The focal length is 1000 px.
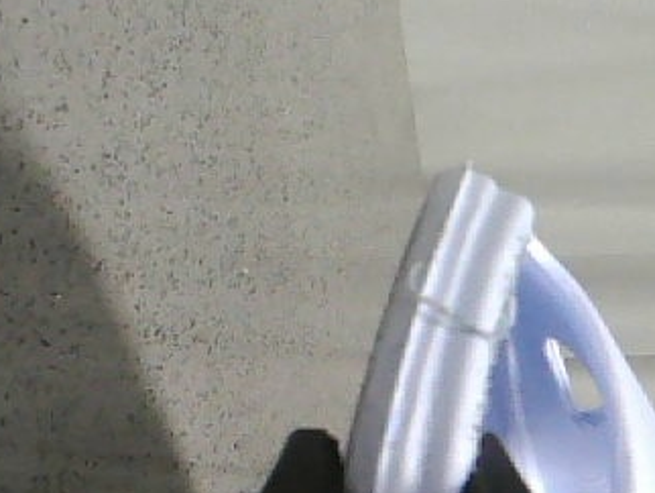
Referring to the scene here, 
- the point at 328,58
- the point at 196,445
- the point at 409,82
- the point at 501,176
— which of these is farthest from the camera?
the point at 501,176

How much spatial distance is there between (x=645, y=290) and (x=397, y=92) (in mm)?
300

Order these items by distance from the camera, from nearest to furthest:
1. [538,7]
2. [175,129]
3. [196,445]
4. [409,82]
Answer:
[175,129]
[196,445]
[538,7]
[409,82]

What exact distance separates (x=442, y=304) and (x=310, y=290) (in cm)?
36.6

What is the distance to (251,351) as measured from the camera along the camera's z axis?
0.396 metres

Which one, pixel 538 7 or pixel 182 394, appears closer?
pixel 182 394

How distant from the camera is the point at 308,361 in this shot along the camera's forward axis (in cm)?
46.7

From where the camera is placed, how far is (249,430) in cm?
39.5

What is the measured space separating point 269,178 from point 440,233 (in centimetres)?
30.7

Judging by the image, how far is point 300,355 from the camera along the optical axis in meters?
0.457

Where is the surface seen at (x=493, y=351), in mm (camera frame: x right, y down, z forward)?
(18, 11, 106)

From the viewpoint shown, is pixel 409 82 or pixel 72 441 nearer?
pixel 72 441

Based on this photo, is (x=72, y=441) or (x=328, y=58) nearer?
(x=72, y=441)

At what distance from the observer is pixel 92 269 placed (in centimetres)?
27.5

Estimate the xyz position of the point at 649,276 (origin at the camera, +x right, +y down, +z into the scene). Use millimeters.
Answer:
(263, 24, 803)

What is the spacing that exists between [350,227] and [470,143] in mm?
238

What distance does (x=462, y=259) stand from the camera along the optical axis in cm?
10.7

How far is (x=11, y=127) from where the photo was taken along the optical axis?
0.238 metres

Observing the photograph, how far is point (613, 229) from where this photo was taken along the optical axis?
2.441 ft

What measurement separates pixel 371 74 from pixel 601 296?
34.1cm

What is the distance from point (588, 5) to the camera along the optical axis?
62.7cm

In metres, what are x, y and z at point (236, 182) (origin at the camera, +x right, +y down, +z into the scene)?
(-0.034, -0.024, 0.375)
